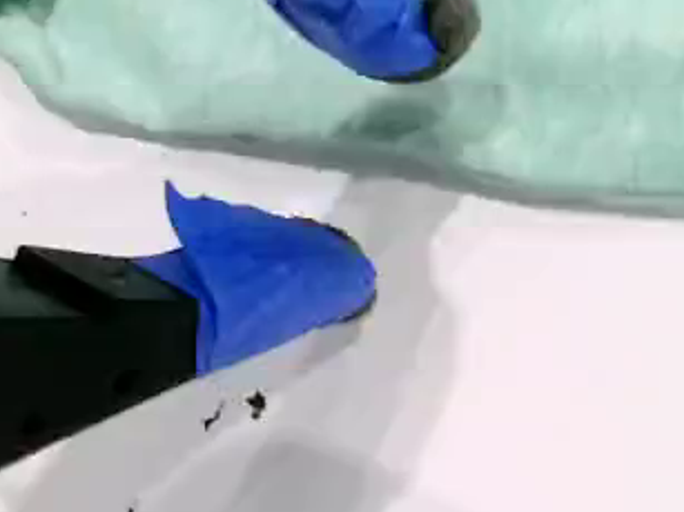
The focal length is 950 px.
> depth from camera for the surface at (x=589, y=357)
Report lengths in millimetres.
~96 millimetres
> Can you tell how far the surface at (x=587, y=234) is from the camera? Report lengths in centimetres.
~10.0 centimetres
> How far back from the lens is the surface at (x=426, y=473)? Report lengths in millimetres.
~101 millimetres
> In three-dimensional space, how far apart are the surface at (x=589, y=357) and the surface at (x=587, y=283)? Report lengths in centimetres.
~0.9 centimetres
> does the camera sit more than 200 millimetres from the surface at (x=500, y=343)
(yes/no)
no
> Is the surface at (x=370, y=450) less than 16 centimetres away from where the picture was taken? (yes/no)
yes
